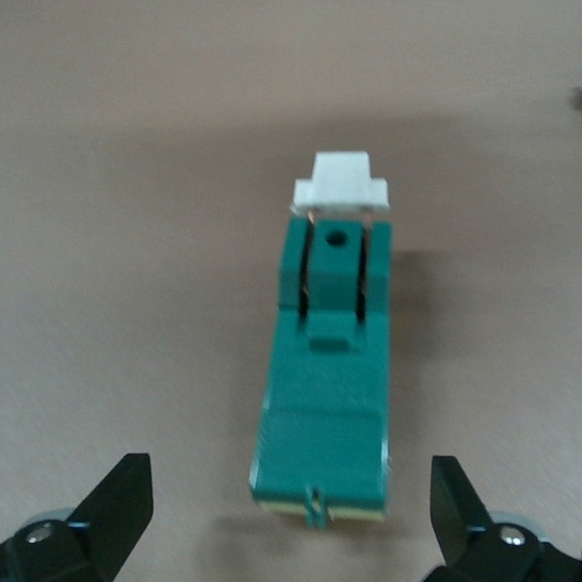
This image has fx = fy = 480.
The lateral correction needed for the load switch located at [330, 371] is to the right.
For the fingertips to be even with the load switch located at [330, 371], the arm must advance 0.010 meters.
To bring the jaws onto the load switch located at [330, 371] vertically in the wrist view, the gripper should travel 0.037 meters up.
